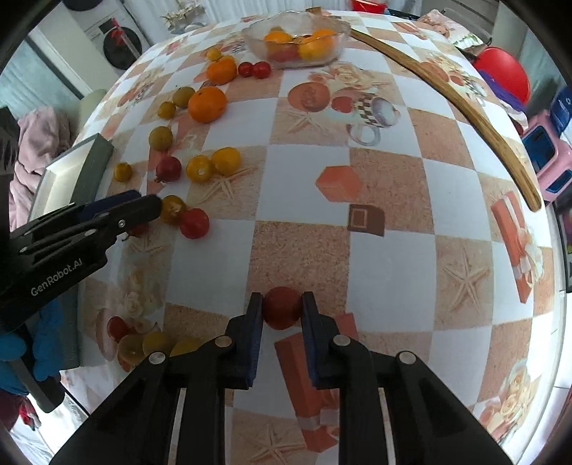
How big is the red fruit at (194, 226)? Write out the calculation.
Actual size ≈ 2.1 cm
Edge pixels: (194, 208), (194, 239)
Size in pixels = 239 − 208 = 31 px
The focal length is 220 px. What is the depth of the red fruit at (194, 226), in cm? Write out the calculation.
Depth = focal length × actual size / size in pixels = 220 × 2.1 / 31 = 14.9 cm
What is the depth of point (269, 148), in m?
0.166
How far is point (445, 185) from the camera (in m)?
0.134
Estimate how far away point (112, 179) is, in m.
0.197
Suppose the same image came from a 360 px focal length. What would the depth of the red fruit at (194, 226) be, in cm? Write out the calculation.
Depth = focal length × actual size / size in pixels = 360 × 2.1 / 31 = 24.4 cm
